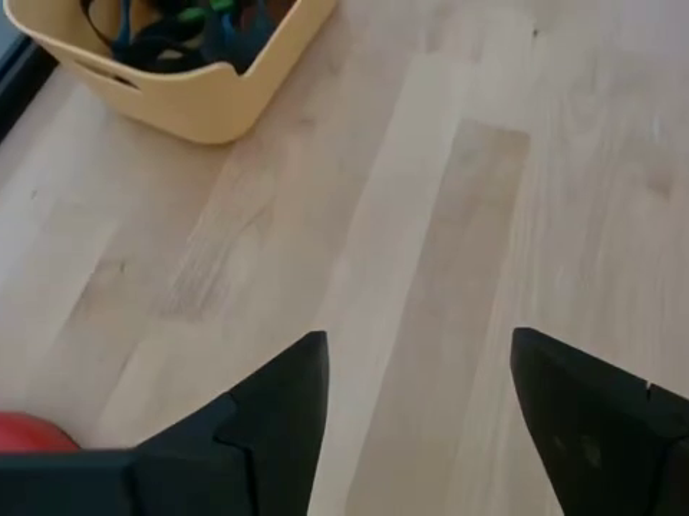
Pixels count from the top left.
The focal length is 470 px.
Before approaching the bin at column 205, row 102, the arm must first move 10.5 centimetres left and 5.1 centimetres up.
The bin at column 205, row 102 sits 25.8 centimetres from the camera.
